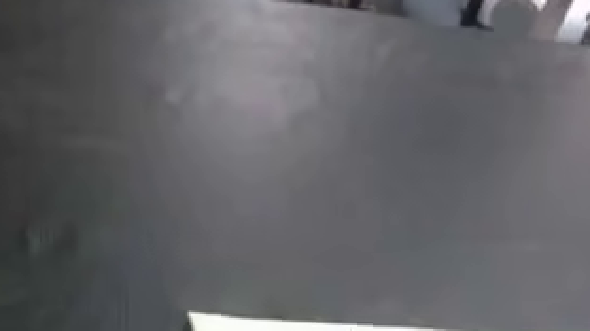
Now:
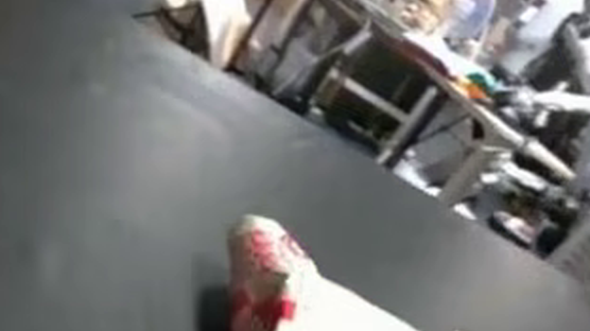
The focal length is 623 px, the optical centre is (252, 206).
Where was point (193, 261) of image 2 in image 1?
[318, 246]
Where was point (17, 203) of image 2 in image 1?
[148, 260]
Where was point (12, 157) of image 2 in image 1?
[127, 214]
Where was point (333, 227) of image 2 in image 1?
[443, 135]
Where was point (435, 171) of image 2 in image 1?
out of view
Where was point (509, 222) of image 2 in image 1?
out of view
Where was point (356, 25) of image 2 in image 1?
out of view
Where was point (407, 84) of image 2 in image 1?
out of view
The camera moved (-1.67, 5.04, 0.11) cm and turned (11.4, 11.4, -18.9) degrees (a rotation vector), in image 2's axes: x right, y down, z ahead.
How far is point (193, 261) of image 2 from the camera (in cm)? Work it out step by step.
In image 1: (318, 246)
Lens distortion: small
Without the rotation = (318, 246) rotated by (-11.4, -11.4, 18.9) degrees = (157, 371)
Shift in y = 371 - 261 = 110 px
Pixels from centre = 371 - 206 = 165 px
Depth = (focal length * move down - pixels from centre * move ahead) / shift = (623 * 5.04 - 165 * 0.11) / 110 = (3139.92 - 18.15) / 110 = 3121.77 / 110 = 28.4 cm
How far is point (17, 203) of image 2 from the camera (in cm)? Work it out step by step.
In image 1: (148, 260)
Lens distortion: small
Without the rotation = (148, 260) rotated by (-11.4, -11.4, 18.9) degrees = (-24, 331)
Shift in y = 331 - 203 = 128 px
Pixels from centre = 331 - 206 = 125 px
Depth = (focal length * move down - pixels from centre * move ahead) / shift = (623 * 5.04 - 125 * 0.11) / 128 = (3139.92 - 13.75) / 128 = 3126.17 / 128 = 24.4 cm
